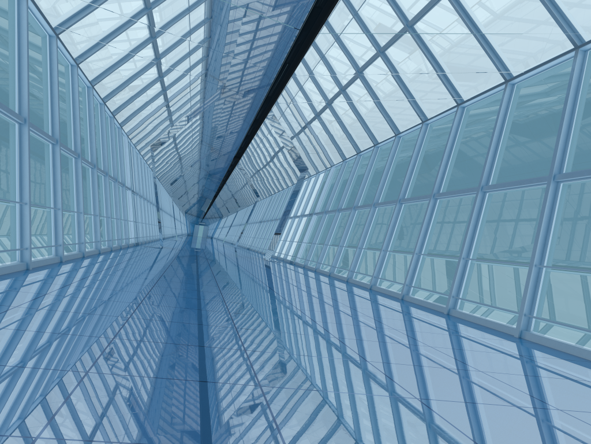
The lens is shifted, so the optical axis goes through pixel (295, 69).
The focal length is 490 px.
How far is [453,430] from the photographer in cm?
259

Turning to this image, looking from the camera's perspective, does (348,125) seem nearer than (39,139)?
Yes

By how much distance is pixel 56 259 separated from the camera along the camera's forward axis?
29.6 feet

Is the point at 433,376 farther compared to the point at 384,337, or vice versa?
the point at 384,337

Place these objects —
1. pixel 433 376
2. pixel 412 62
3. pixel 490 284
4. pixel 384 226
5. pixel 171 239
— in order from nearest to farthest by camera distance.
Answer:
pixel 433 376 → pixel 412 62 → pixel 384 226 → pixel 490 284 → pixel 171 239

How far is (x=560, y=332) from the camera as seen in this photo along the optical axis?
118ft

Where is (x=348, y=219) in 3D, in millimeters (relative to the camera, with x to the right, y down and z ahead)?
(1805, 5079, 16518)

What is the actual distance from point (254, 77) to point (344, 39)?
2581 mm

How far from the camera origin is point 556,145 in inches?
300

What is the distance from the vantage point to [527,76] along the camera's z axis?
9592 millimetres

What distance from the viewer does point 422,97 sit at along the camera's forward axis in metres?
10.9

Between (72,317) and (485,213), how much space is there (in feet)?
118

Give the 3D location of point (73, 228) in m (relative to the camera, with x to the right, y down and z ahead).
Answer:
(-9.71, 6.95, 21.38)

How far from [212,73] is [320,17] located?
12.3ft

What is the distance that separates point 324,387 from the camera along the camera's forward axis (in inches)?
122

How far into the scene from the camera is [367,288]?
1213 centimetres

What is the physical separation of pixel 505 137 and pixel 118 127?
32071 millimetres

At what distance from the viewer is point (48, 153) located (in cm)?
2372

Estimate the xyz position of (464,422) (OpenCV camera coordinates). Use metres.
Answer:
(0.95, 1.98, 2.74)

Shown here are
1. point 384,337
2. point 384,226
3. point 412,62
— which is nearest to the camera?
point 384,337

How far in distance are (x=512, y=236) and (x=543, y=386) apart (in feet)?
120

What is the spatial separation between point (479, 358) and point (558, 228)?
40146 mm

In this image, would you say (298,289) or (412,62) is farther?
(298,289)
